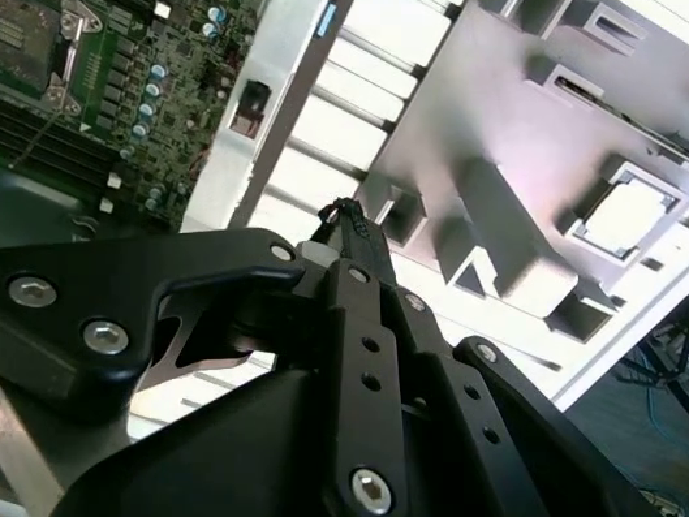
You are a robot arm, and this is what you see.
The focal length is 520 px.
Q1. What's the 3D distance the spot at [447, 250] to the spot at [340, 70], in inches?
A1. 5.9 inches

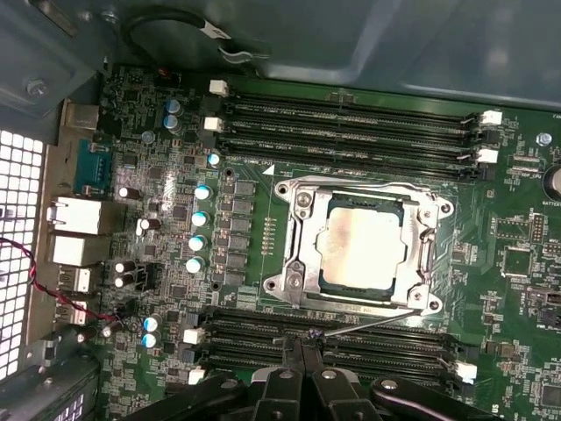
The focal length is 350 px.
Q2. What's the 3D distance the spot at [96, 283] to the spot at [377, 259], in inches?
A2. 6.3 inches

